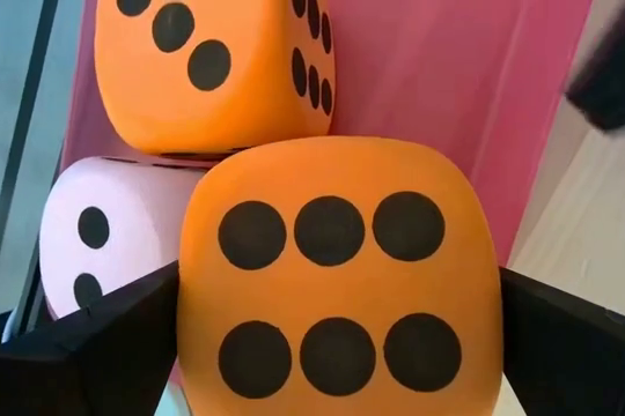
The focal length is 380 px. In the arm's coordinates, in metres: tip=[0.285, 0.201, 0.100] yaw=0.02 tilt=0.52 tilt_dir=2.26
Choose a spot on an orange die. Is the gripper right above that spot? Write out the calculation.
Orange die: pixel (207, 69)
Going straight down, the gripper lands at: (325, 276)
Gap right in the picture ~ -0.040 m
Gap up in the picture ~ 0.068 m
Picture right, in the arm's axes = (cos(yaw), sin(yaw)) = (cos(0.02), sin(0.02)) = (1.000, 0.020)
Picture up, in the arm's axes = (-sin(yaw), cos(yaw)) = (-0.020, 1.000)
Move = gap right * picture right + gap up * picture up = -0.040 * (1.000, 0.020) + 0.068 * (-0.020, 1.000) = (-0.041, 0.067) m
New position = tip + move = (0.285, 0.201) + (-0.041, 0.067) = (0.244, 0.268) m
Distance to move = sqrt((-0.041)**2 + 0.067**2) = 0.079 m
Lined up (within 0.02 m)? 0.079 >= 0.02, so no
